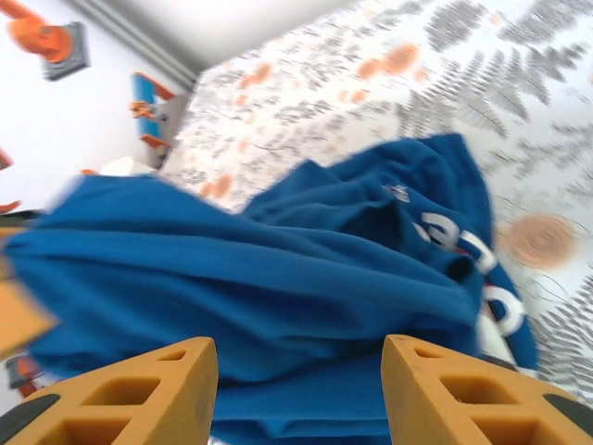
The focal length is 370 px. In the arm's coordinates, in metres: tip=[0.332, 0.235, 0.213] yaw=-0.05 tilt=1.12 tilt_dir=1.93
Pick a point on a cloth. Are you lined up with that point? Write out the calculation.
Cloth: pixel (279, 279)
Going straight down, the gripper lands at: (505, 395)
Gap right in the picture: about -0.015 m
Gap up in the picture: about 0.026 m
Picture right, in the arm's axes = (cos(yaw), sin(yaw)) = (cos(-0.05), sin(-0.05)) = (0.999, -0.050)
Picture up, in the arm's axes = (-sin(yaw), cos(yaw)) = (0.050, 0.999)
Move = gap right * picture right + gap up * picture up = -0.015 * (0.999, -0.050) + 0.026 * (0.050, 0.999) = (-0.014, 0.027) m
Target = tip + move = (0.332, 0.235) + (-0.014, 0.027) = (0.318, 0.262) m
Length of the move = sqrt((-0.014)^2 + 0.027^2) = 0.030 m
Lined up (within 0.02 m)? 0.030 >= 0.02, so no
